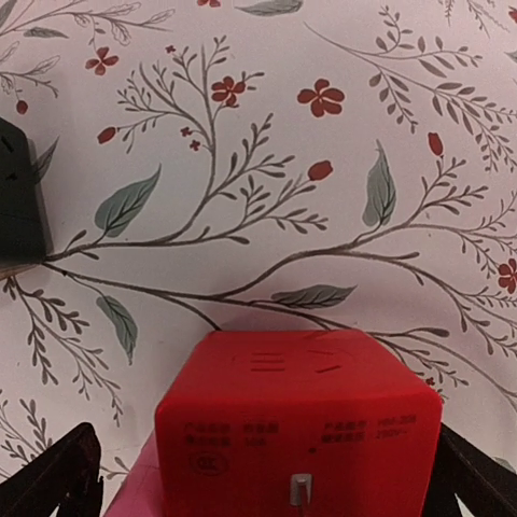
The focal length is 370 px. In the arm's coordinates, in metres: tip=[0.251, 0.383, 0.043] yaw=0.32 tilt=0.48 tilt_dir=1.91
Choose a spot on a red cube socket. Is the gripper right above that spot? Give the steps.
Red cube socket: pixel (282, 424)
Going straight down, the gripper lands at: (255, 446)
Gap right in the picture ≈ 0.005 m
Gap up in the picture ≈ 0.019 m
Picture right, in the arm's axes = (cos(yaw), sin(yaw)) = (cos(0.32), sin(0.32)) = (0.949, 0.315)
Picture up, in the arm's axes = (-sin(yaw), cos(yaw)) = (-0.315, 0.949)
Move = gap right × picture right + gap up × picture up = 0.005 × (0.949, 0.315) + 0.019 × (-0.315, 0.949) = (-0.001, 0.020) m
New position = tip + move = (0.251, 0.383) + (-0.001, 0.020) = (0.250, 0.403) m
Distance to move = √((-0.001)² + 0.020²) = 0.02002 m
Lined up (within 0.02 m)? 0.02002 ≥ 0.02, so no
